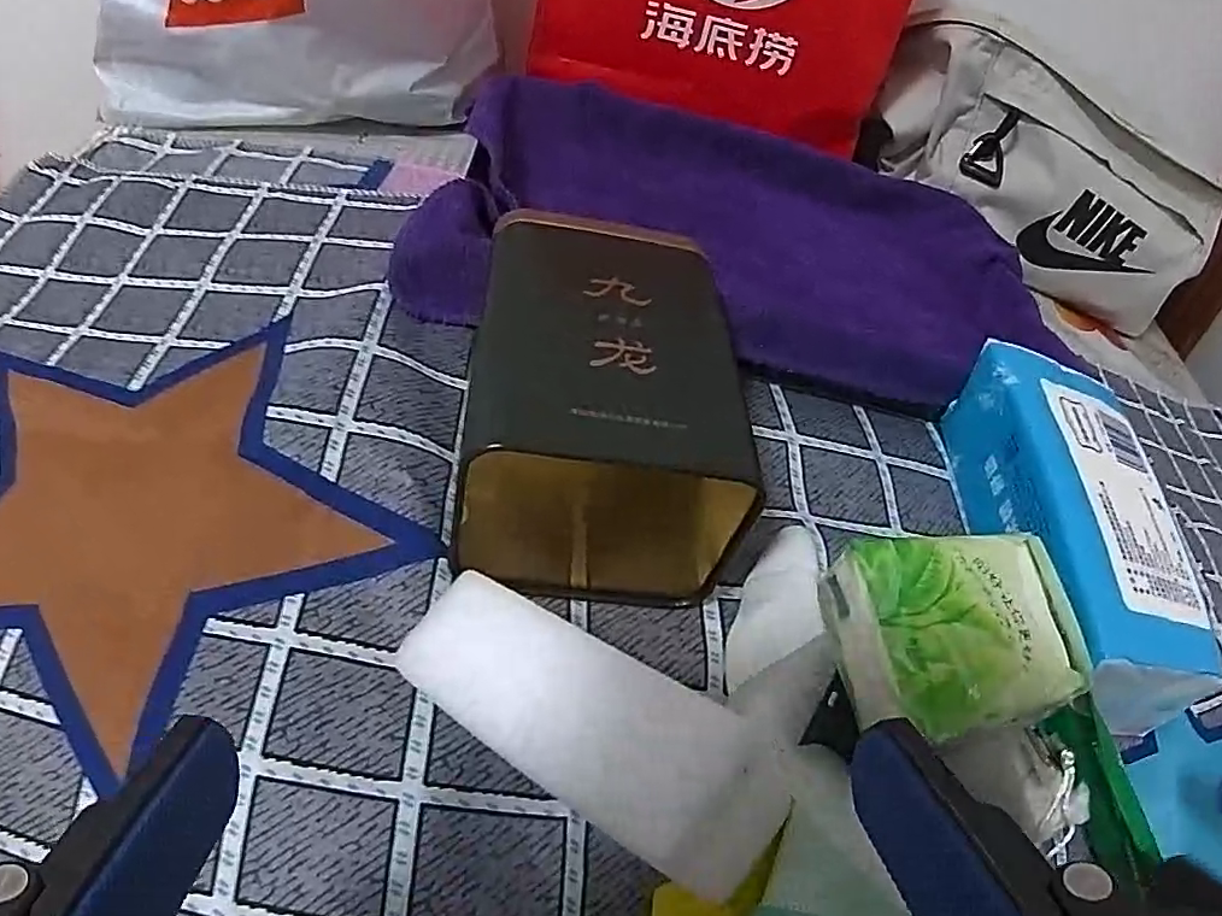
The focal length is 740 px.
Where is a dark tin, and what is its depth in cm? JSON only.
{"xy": [606, 398], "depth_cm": 19.1}
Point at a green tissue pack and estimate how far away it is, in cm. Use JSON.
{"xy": [957, 629], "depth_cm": 15.6}
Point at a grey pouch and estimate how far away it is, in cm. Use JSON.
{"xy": [1065, 206], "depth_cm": 40.0}
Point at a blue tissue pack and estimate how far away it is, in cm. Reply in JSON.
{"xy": [1091, 506], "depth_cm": 21.8}
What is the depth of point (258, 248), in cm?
30.4
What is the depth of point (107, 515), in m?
0.21
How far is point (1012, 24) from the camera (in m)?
0.35
